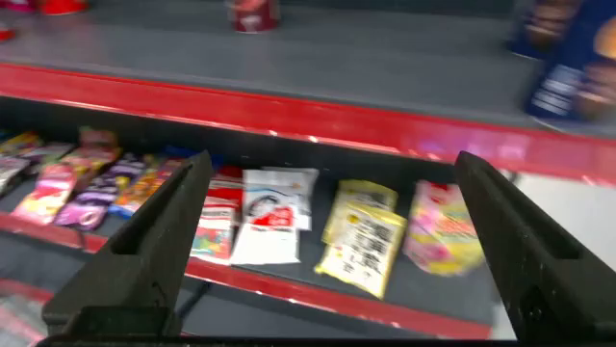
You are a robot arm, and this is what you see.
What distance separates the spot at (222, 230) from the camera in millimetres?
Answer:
678 mm
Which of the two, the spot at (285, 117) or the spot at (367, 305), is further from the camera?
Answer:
the spot at (367, 305)
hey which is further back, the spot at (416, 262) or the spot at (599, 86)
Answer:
the spot at (416, 262)
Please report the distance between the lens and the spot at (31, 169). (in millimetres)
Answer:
855 mm
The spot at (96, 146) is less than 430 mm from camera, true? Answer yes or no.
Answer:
no
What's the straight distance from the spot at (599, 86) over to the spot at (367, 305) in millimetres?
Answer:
489 mm
